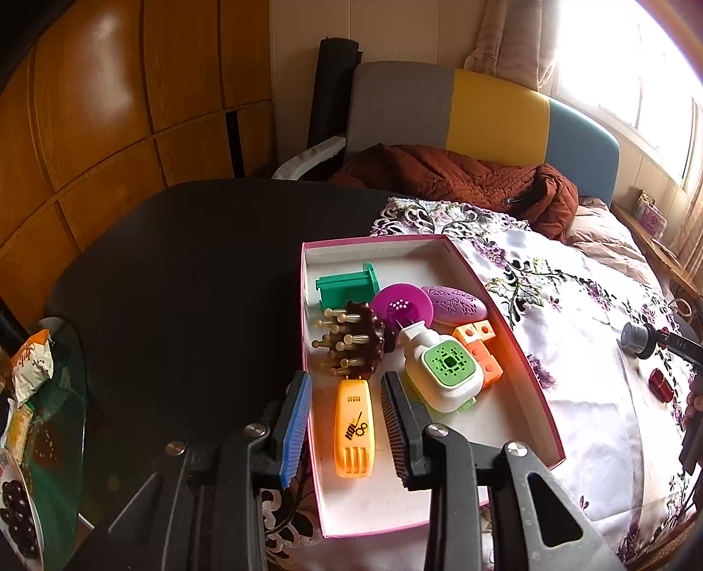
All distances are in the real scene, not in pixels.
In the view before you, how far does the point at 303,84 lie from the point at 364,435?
148.1cm

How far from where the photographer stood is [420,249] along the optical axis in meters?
0.34

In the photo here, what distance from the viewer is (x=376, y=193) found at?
487 millimetres

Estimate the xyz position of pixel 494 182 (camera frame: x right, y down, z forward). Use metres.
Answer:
(0.427, -0.356, 0.631)

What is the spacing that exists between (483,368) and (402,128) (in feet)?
3.06

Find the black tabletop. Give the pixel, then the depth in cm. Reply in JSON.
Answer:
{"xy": [184, 281], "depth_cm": 32.1}

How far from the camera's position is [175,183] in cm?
75.3

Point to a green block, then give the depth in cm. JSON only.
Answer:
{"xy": [346, 288], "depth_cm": 25.5}

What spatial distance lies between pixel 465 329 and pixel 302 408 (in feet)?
0.62

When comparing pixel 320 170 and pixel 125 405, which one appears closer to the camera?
pixel 125 405

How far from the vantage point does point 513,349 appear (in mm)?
212

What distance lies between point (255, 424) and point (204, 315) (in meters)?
0.24

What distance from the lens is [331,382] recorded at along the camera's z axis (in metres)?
0.22

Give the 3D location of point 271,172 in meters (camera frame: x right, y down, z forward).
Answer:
(-0.395, -0.719, 1.287)

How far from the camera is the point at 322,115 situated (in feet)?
3.03

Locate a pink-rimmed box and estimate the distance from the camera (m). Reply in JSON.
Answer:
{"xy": [514, 349], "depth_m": 0.210}

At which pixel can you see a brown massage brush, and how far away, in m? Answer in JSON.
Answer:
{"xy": [356, 343], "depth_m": 0.192}

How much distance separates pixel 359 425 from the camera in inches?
6.52

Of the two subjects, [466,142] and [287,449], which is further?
[466,142]

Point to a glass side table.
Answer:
(39, 421)

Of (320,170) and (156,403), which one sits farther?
(320,170)

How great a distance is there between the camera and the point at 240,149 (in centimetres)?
98.3
